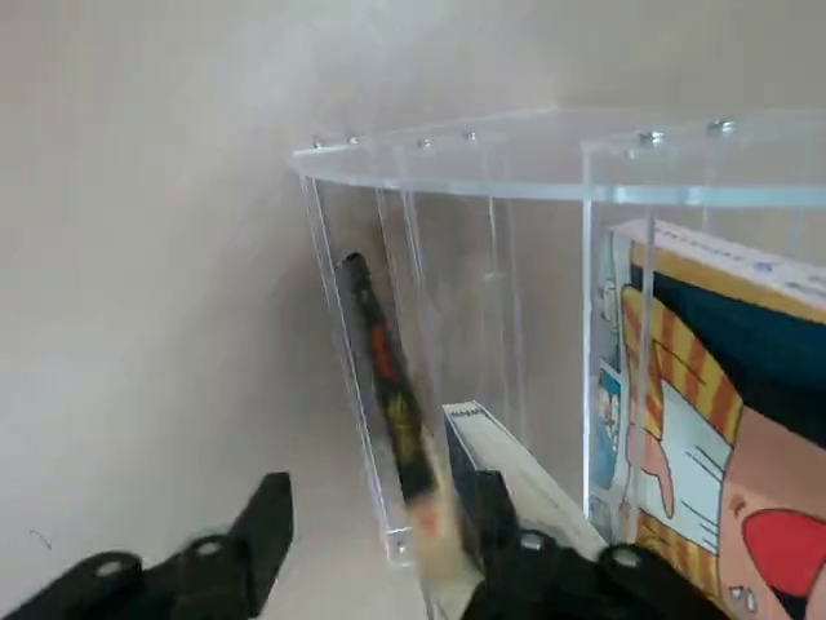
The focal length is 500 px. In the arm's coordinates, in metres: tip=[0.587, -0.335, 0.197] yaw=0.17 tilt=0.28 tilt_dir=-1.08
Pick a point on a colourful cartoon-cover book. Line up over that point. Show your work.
Colourful cartoon-cover book: at (729, 487)
Where the gripper would land: (376, 292)
Error right in the picture ≈ 0.087 m
Error up in the picture ≈ 0.020 m (measured in the arm's xy plane; from this camera angle, the point appears below the landing spot)
Picture right, in the arm's axes = (cos(yaw), sin(yaw)) = (cos(0.17), sin(0.17)) = (0.986, 0.169)
Picture up, in the arm's axes = (-sin(yaw), cos(yaw)) = (-0.169, 0.986)
Move = error right * picture right + error up * picture up = 0.087 * (0.986, 0.169) + 0.020 * (-0.169, 0.986) = (0.082, 0.034) m
New position = tip + move = (0.587, -0.335) + (0.082, 0.034) = (0.669, -0.301) m
Distance to move = sqrt(0.082^2 + 0.034^2) = 0.089 m
Lined up before the move (within 0.02 m)? 0.089 >= 0.02, so no
